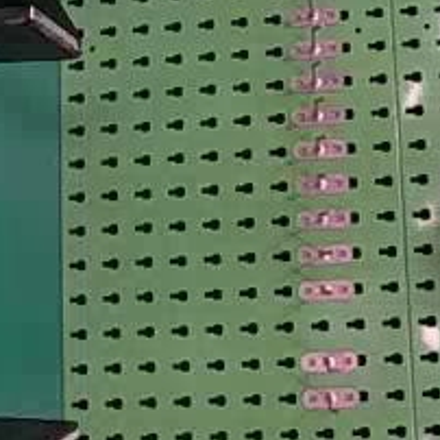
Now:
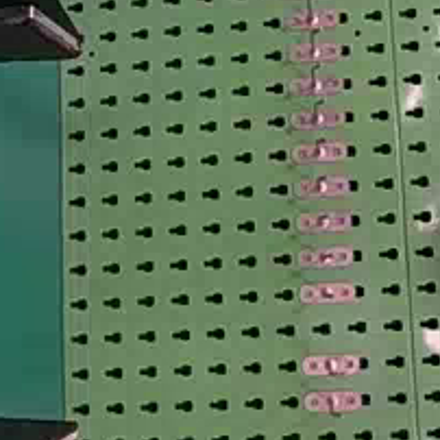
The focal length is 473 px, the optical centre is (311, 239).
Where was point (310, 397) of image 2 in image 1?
[308, 394]
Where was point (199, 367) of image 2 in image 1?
[197, 362]
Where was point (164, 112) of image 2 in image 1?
[164, 107]
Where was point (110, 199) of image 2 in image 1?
[109, 194]
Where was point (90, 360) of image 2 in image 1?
[89, 355]
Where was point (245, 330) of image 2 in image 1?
[243, 326]
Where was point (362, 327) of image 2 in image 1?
[361, 325]
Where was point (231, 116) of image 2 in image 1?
[232, 112]
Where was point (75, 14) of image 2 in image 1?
[75, 8]
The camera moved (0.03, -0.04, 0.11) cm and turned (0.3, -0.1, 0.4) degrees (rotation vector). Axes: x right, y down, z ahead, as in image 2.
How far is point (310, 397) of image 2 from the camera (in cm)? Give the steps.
Match in image 1: (308, 394)
Lens distortion: small
With the camera's turn undone = (308, 394) rotated by (-0.3, 0.1, -0.4) degrees = (310, 397)
Shift in x = 310 - 310 = 0 px, too small to triangulate
Estimated depth ≈ 64.8 cm
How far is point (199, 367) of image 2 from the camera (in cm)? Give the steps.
Match in image 1: (197, 362)
Lens distortion: small
With the camera's turn undone = (197, 362) rotated by (-0.3, 0.1, -0.4) degrees = (199, 365)
Shift in y = 365 - 367 = -2 px, too small to triangulate
Estimated depth ≈ 66.3 cm
